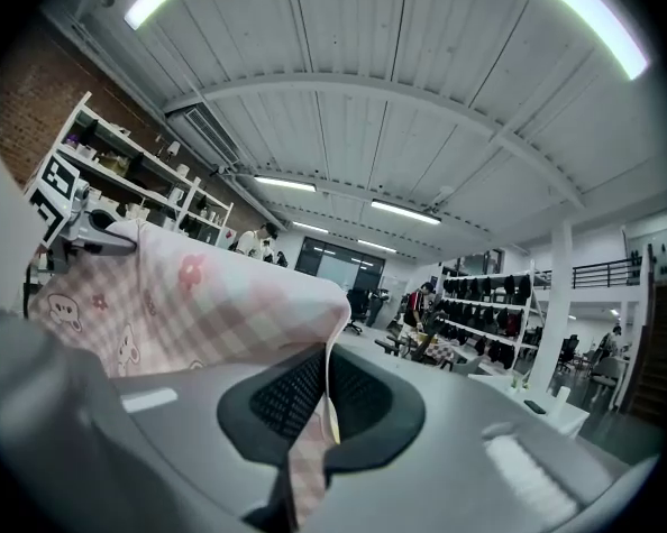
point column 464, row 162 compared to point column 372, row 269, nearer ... point column 464, row 162
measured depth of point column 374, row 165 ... 7.1 feet
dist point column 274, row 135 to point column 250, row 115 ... 1.4 feet
